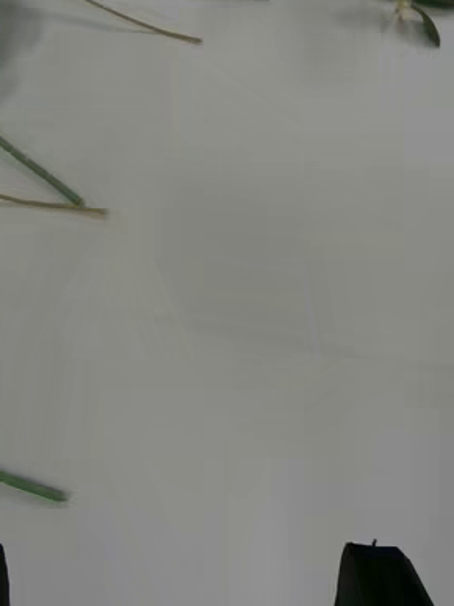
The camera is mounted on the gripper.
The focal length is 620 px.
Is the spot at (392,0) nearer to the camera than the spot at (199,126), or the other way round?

the spot at (199,126)

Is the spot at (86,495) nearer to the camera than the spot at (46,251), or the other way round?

the spot at (86,495)

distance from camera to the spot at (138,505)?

around 32.3 cm

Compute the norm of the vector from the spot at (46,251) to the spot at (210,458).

around 16.2 cm

